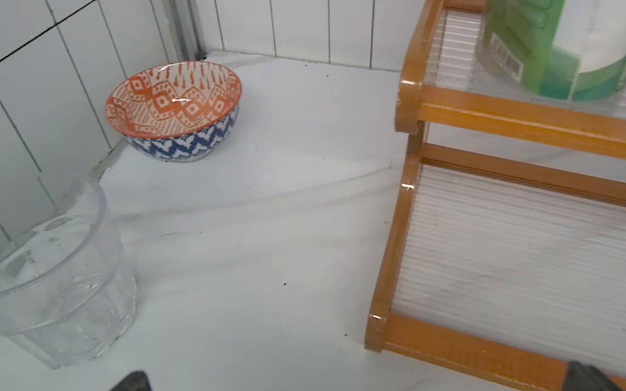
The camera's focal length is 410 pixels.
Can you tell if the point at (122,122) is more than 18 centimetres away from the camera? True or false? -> True.
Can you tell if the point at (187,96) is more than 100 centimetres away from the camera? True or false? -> False.
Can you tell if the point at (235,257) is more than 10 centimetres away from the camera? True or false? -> True.
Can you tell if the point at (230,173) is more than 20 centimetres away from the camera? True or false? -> True.
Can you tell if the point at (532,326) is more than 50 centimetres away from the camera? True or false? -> False.
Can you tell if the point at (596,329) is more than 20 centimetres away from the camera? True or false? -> True.
